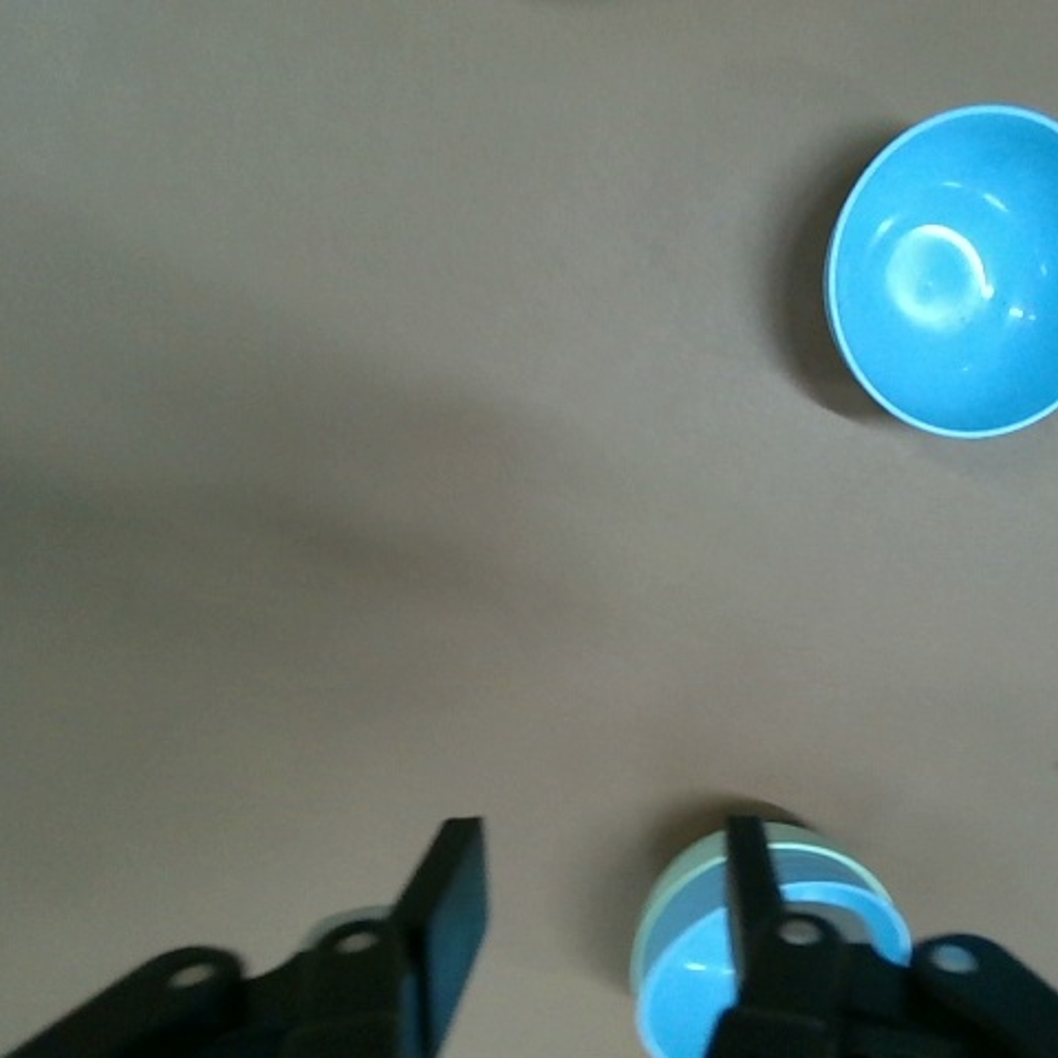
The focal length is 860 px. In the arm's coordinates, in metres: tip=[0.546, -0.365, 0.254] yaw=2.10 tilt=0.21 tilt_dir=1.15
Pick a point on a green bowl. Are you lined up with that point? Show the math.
Green bowl: pixel (671, 922)
Going straight down, the gripper lands at: (570, 529)
Error right in the picture ≈ 0.037 m
Error up in the picture ≈ -0.176 m
Picture right, in the arm's axes = (cos(yaw), sin(yaw)) = (cos(2.10), sin(2.10)) = (-0.505, 0.863)
Picture up, in the arm's axes = (-sin(yaw), cos(yaw)) = (-0.863, -0.505)
Move = error right × picture right + error up × picture up = 0.037 × (-0.505, 0.863) + (-0.176) × (-0.863, -0.505) = (0.133, 0.121) m
Goal = tip + move = (0.546, -0.365) + (0.133, 0.121) = (0.679, -0.244) m
Length of the move = √(0.133² + 0.121²) = 0.180 m
Lined up (within 0.02 m)? 0.180 ≥ 0.02, so no
